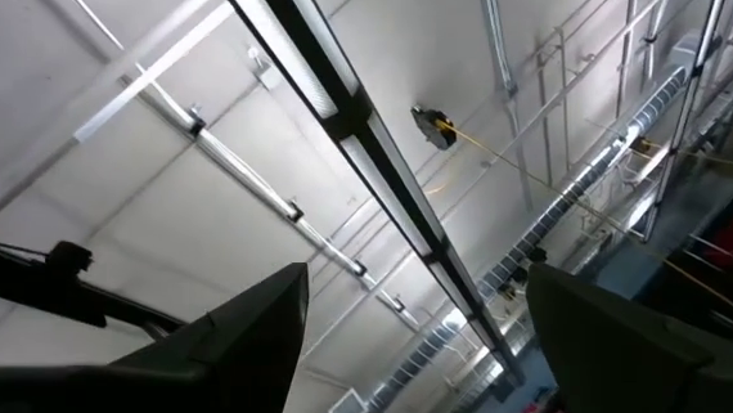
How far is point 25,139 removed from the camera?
1521 mm

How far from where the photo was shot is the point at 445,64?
9.065 feet

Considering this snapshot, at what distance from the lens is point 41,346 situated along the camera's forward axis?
2.170 m

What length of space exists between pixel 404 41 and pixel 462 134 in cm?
91.1

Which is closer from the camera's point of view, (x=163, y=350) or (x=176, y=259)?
(x=163, y=350)

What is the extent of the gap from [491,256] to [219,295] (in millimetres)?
2926

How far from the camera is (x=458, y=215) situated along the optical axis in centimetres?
371.8

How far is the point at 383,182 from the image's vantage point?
70.26 inches

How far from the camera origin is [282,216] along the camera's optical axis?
258.1 centimetres

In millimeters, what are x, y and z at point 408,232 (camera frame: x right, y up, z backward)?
(218, -134, -2162)

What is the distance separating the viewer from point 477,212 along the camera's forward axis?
153.67 inches

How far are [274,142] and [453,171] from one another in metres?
1.645

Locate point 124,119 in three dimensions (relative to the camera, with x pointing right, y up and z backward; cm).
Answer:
(-102.0, 36.7, -176.1)

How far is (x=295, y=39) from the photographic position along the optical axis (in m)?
1.213

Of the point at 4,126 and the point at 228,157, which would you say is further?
the point at 228,157

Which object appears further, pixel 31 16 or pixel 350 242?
pixel 350 242

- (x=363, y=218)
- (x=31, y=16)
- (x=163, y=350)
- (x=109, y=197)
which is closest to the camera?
(x=163, y=350)

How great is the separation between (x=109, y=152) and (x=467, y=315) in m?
2.689

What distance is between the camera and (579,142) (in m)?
4.449

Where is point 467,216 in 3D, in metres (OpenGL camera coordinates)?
(0.935, -0.097, -3.832)

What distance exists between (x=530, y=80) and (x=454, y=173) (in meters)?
1.006

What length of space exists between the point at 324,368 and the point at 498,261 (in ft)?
6.837

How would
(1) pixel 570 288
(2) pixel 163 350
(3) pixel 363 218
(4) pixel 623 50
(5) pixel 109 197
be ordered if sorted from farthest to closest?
1. (4) pixel 623 50
2. (3) pixel 363 218
3. (5) pixel 109 197
4. (1) pixel 570 288
5. (2) pixel 163 350
